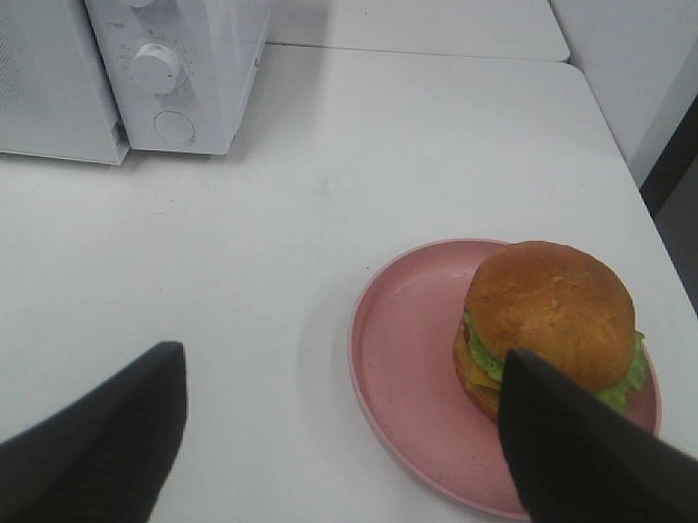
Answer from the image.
The round pink plate at (404,371), left of the hand or right of it?
right
Quick check: the microwave at (180,53) or the burger at (550,321), which is closer to the claw?
the burger
How far does the camera sit from the round pink plate at (404,371)?
38.6 centimeters
